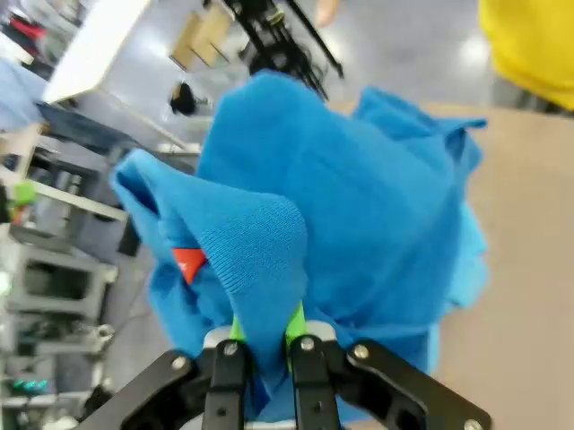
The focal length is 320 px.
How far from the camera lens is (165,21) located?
8.826 feet

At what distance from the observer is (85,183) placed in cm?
241.5

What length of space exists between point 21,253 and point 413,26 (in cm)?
244.7

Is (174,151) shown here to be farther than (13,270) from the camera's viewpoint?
Yes

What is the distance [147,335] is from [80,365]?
0.859 metres

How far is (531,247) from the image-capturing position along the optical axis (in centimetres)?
34.7

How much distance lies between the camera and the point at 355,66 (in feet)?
5.112

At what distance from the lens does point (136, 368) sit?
1.681 metres

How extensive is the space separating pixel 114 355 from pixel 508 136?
7.319 feet

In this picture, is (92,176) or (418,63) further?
(92,176)

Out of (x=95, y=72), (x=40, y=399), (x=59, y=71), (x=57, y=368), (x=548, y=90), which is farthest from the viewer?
(x=57, y=368)

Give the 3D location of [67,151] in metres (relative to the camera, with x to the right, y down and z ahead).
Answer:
(-2.296, -0.757, 2.817)

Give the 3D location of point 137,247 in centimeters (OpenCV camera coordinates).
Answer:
(-93.2, 14.7, 188.8)

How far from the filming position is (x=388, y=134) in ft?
0.856

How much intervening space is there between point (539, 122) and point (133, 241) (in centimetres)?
199.1

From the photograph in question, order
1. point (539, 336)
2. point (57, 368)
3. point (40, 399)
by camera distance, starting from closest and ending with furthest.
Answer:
1. point (539, 336)
2. point (40, 399)
3. point (57, 368)

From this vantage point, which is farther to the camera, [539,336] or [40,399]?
[40,399]

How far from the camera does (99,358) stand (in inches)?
72.31

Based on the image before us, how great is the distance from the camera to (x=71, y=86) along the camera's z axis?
1.084 metres

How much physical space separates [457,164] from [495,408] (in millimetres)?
326

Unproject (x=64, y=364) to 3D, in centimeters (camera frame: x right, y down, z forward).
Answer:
(-180.4, 113.3, 202.5)

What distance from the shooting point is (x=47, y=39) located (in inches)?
133.01

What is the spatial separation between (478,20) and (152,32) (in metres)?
2.919
